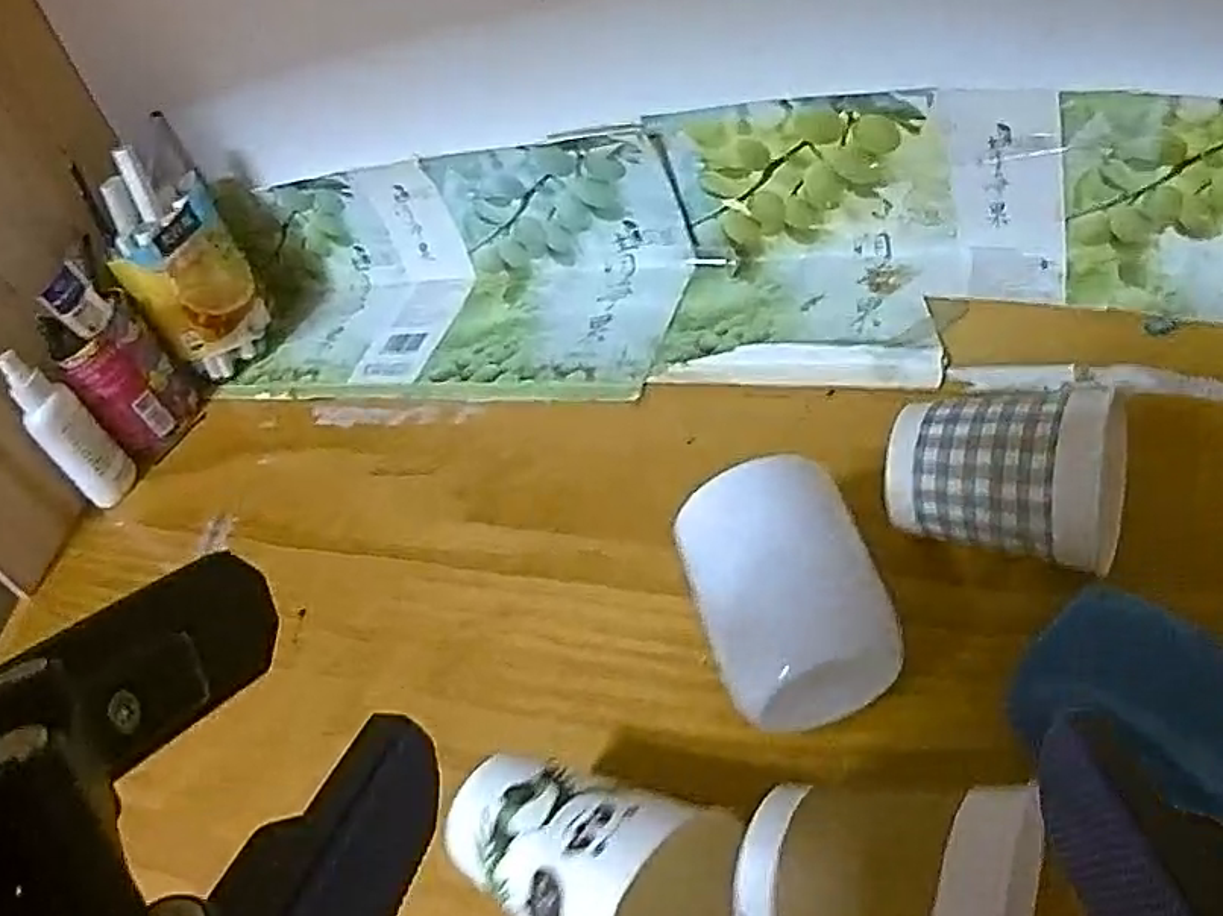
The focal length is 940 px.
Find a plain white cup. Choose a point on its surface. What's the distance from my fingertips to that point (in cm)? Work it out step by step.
Where the fingertips would meet: at (750, 732), depth: about 12.9 cm
Plain white cup: at (800, 624), depth: about 31.3 cm
Forward = object depth - fingertip depth = 31.3 - 12.9 = 18.4 cm
Right of the fingertips: about 1.8 cm
Down from the fingertips: about 1.4 cm
Straight-line distance = sqrt(forward^2 + right^2 + down^2) = sqrt(18.4^2 + 1.8^2 + 1.4^2) = 18.5 cm
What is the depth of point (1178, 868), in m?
0.082
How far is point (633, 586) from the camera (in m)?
0.400
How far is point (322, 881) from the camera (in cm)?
8.2
